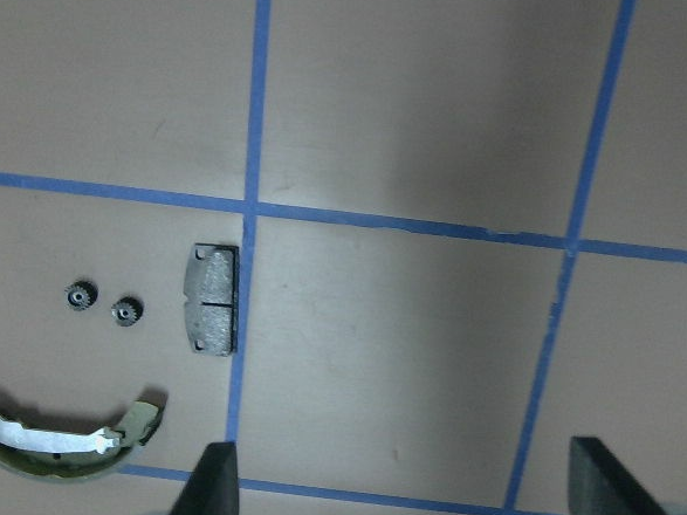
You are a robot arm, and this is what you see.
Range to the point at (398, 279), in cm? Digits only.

41.4

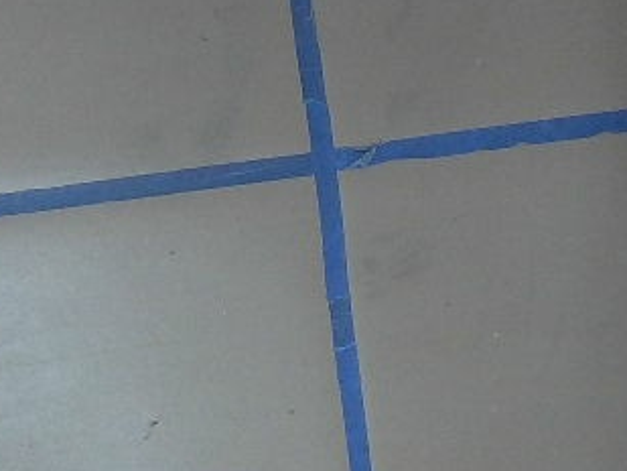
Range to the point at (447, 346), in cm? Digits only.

43.2

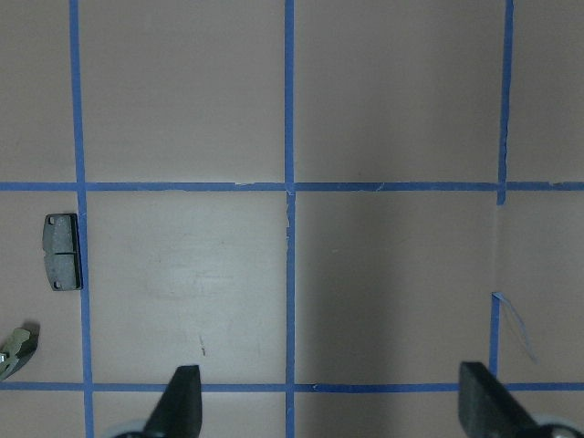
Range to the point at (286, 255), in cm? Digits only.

49.2

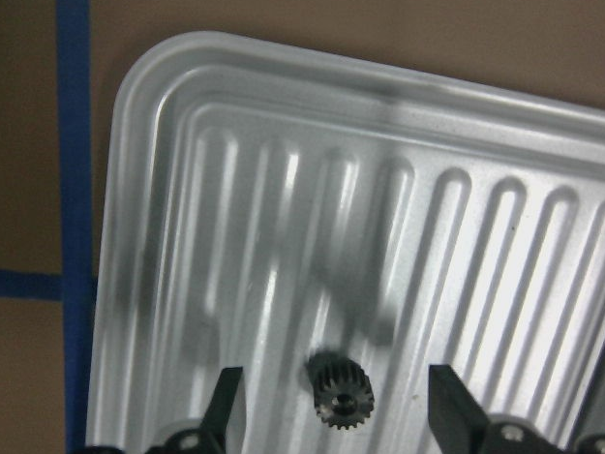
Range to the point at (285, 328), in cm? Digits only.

16.3

